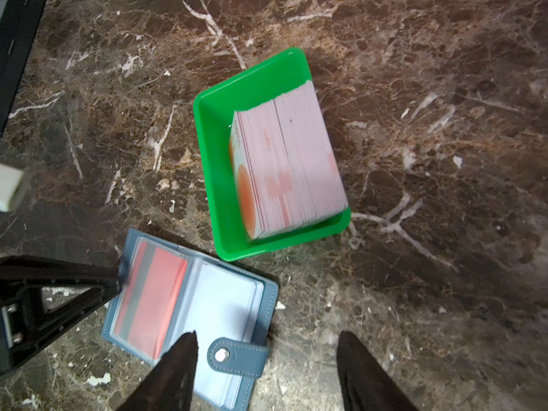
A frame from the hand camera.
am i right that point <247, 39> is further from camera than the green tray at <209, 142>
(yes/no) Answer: yes
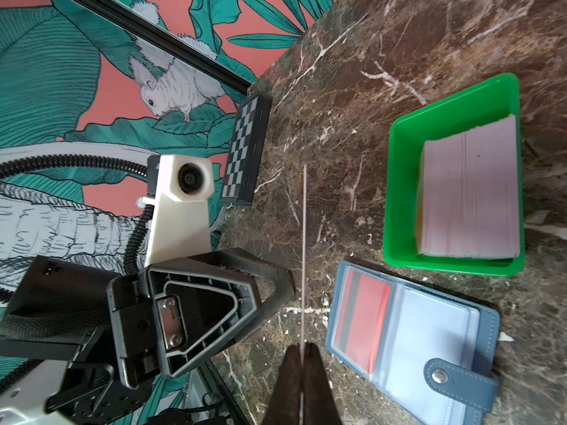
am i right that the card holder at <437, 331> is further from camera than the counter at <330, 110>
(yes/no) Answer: no
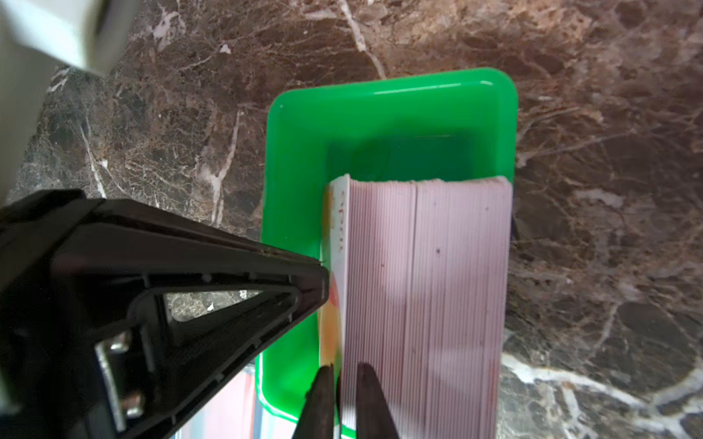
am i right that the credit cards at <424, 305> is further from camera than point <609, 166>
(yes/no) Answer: no
